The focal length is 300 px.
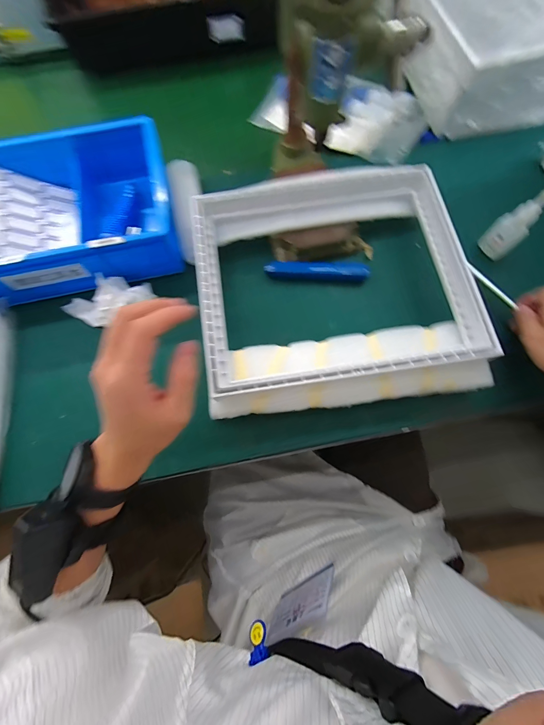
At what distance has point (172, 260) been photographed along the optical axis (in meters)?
0.412

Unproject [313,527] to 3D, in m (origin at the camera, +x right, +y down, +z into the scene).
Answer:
(0.067, 0.264, 0.481)

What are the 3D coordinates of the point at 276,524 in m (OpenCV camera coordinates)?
(0.007, 0.265, 0.491)

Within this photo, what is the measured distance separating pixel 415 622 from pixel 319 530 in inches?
9.54

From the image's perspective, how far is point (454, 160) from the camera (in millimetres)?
626

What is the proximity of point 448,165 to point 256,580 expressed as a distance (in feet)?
2.844

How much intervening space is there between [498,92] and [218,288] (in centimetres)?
48.6

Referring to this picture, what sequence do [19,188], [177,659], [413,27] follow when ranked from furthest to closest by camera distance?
[19,188] → [413,27] → [177,659]

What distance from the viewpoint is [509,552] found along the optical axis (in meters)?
0.760

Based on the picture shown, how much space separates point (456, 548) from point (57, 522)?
59.6cm

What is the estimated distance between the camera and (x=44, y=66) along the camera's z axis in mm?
575

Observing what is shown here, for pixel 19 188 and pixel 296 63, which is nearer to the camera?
pixel 296 63

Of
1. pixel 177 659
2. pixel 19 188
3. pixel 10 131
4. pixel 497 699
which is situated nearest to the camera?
pixel 497 699

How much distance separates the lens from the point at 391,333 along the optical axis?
369mm

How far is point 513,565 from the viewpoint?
28.86 inches

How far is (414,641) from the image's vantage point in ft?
0.743

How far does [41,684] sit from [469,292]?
526mm

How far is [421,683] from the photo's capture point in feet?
0.635

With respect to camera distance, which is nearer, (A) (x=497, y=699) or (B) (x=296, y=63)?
(A) (x=497, y=699)

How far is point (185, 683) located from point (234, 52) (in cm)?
97.1

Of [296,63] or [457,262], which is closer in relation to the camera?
[296,63]

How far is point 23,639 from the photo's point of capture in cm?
24.0

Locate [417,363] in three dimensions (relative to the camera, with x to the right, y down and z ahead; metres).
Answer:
(0.164, 0.001, 0.337)
